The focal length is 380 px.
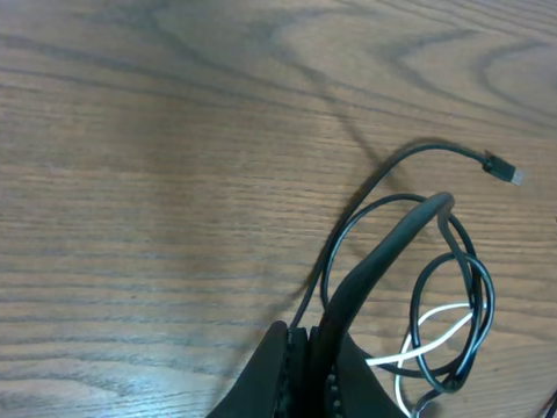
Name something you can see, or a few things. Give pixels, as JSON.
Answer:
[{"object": "white cable", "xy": [438, 343]}]

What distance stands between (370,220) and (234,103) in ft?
0.443

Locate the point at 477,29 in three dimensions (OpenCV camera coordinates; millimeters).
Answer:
(187, -169, 338)

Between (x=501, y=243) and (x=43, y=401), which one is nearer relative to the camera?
(x=43, y=401)

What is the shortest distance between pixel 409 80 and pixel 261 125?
13.7cm

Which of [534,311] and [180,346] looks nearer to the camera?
[180,346]

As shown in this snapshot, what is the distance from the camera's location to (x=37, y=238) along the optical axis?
0.792ft

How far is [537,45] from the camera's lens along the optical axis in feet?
1.160

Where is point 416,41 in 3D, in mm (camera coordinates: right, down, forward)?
(121, -147, 321)

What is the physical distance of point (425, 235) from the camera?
0.301 metres

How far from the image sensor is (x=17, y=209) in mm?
241

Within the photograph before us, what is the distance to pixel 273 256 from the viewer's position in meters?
0.272

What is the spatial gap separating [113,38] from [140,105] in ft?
0.161

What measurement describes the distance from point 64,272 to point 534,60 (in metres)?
0.440

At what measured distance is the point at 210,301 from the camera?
0.849ft

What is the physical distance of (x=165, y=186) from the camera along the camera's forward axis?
26.1 centimetres

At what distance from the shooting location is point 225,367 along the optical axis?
0.256 metres
